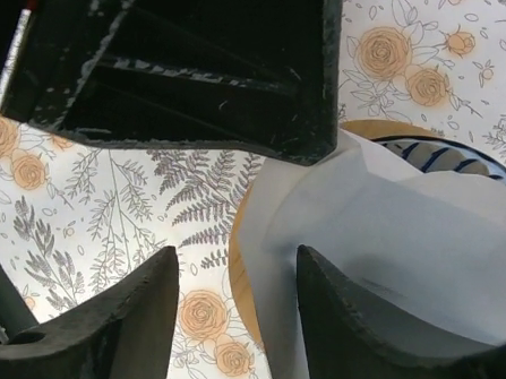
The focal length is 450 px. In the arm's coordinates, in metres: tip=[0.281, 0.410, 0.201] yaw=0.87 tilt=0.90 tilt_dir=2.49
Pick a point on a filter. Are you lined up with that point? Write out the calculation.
Filter: at (417, 243)
Spot straight below the gripper: (234, 259)
Gap right in the image ≈ 0.057 m
Gap up in the image ≈ 0.006 m
Image right, in the arm's axes = (cos(yaw), sin(yaw)) = (cos(0.87), sin(0.87)) = (0.645, 0.764)
Image up, in the arm's axes = (-sin(yaw), cos(yaw)) = (-0.764, 0.645)
Move = gap right * image right + gap up * image up = 0.057 * (0.645, 0.764) + 0.006 * (-0.764, 0.645) = (0.032, 0.047) m
Target = tip + move = (0.281, 0.410) + (0.032, 0.047) = (0.313, 0.457) m
Length of the move = sqrt(0.032^2 + 0.047^2) = 0.057 m
Lined up (within 0.02 m)? 0.057 >= 0.02, so no
